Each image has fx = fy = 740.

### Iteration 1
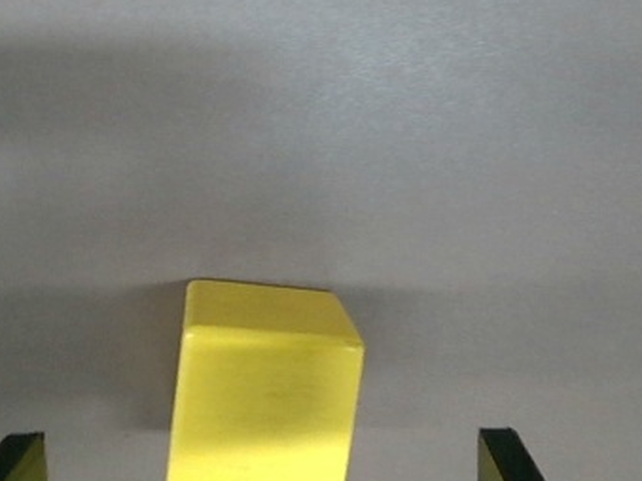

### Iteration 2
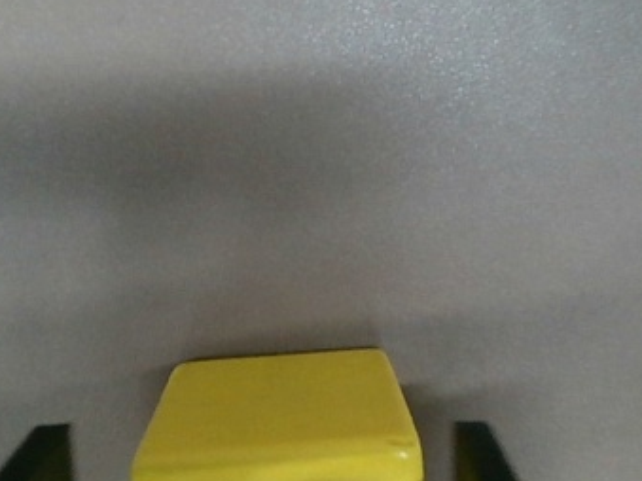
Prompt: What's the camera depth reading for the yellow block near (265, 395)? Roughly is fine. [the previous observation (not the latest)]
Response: 20 centimetres


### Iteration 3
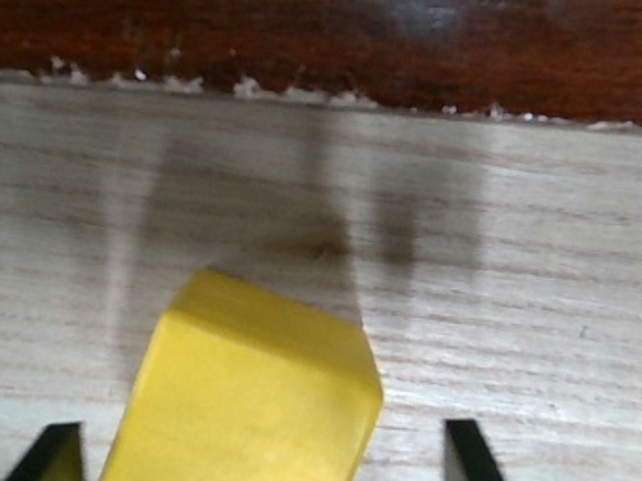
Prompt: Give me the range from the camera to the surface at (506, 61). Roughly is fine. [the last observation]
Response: 11 centimetres

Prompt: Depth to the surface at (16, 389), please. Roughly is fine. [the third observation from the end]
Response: 24 centimetres

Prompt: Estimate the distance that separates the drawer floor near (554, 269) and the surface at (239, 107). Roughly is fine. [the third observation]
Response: 10 centimetres

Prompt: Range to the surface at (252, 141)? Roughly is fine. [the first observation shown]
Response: 24 centimetres

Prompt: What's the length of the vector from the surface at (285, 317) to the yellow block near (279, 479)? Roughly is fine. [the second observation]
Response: 5 centimetres

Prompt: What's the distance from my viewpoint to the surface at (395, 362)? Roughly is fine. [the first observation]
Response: 26 centimetres

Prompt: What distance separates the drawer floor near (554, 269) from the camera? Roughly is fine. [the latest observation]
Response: 20 centimetres

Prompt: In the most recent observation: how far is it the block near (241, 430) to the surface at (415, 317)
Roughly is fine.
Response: 7 centimetres

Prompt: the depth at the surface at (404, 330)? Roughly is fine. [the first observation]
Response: 26 centimetres

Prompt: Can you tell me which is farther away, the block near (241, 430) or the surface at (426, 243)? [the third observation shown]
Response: the surface at (426, 243)

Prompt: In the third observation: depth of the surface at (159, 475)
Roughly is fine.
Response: 16 centimetres

